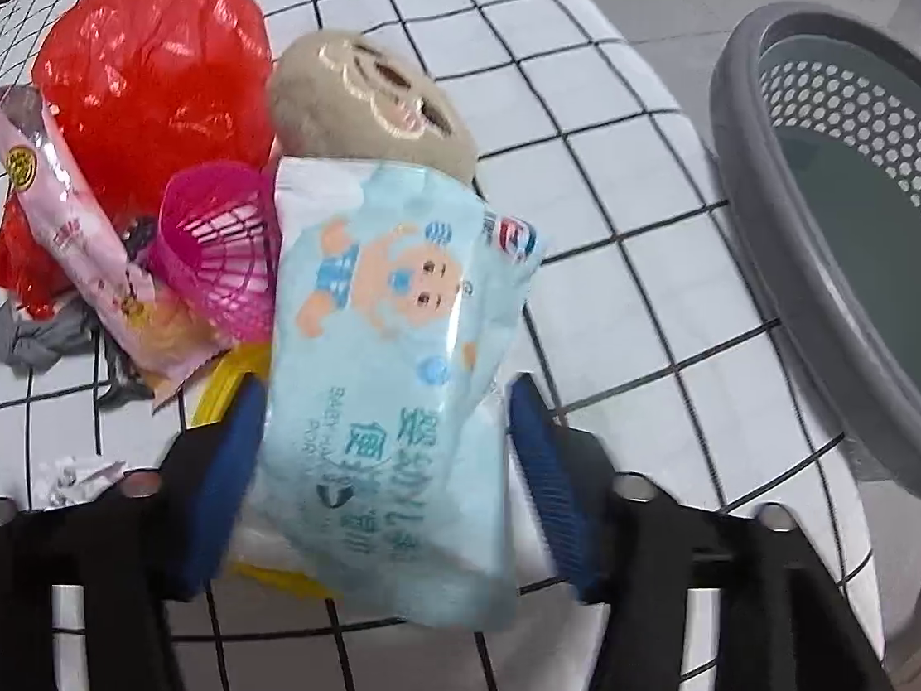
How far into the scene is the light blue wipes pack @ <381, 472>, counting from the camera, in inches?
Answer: 3.7 in
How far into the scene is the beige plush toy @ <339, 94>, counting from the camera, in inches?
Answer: 5.3 in
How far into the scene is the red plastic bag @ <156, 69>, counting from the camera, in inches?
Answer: 5.8 in
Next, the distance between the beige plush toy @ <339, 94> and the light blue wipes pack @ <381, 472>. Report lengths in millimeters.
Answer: 97 mm
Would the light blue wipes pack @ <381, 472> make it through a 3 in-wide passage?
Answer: yes
